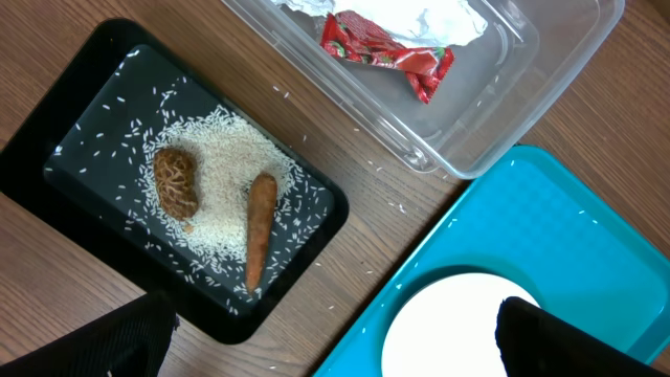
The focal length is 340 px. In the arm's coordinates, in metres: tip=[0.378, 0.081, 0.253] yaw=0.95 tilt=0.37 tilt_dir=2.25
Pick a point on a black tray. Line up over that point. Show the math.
Black tray: at (68, 197)
Spot straight below the gripper: (309, 198)
Error right in the picture: about -0.235 m
Error up in the picture: about 0.000 m
Picture right, in the arm's axes = (cos(yaw), sin(yaw)) = (cos(0.95), sin(0.95)) = (0.582, 0.813)
Picture up, in the arm's axes = (-sin(yaw), cos(yaw)) = (-0.813, 0.582)
Move = error right * picture right + error up * picture up = -0.235 * (0.582, 0.813) + 0.000 * (-0.813, 0.582) = (-0.137, -0.191) m
Goal = tip + move = (0.378, 0.081) + (-0.137, -0.191) = (0.241, -0.110) m
Length of the move = sqrt((-0.137)^2 + (-0.191)^2) = 0.235 m
Lined up before moving (within 0.02 m)? 0.235 >= 0.02, so no
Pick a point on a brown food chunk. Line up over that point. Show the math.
Brown food chunk: at (173, 161)
Spot straight below the gripper: (309, 198)
Error right in the picture: about -0.124 m
Error up in the picture: about 0.036 m
Picture right, in the arm's axes = (cos(yaw), sin(yaw)) = (cos(0.95), sin(0.95)) = (0.582, 0.813)
Picture up, in the arm's axes = (-sin(yaw), cos(yaw)) = (-0.813, 0.582)
Move = error right * picture right + error up * picture up = -0.124 * (0.582, 0.813) + 0.036 * (-0.813, 0.582) = (-0.101, -0.080) m
Goal = tip + move = (0.378, 0.081) + (-0.101, -0.080) = (0.277, 0.001) m
Length of the move = sqrt((-0.101)^2 + (-0.080)^2) = 0.129 m
Lined up before moving (within 0.02 m)? 0.129 >= 0.02, so no
